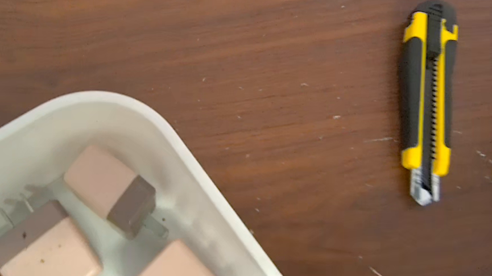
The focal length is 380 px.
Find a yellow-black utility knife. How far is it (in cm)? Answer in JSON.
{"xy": [428, 61], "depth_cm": 29.5}
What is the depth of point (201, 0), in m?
0.31
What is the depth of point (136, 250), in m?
0.23
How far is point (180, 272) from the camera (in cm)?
20.2
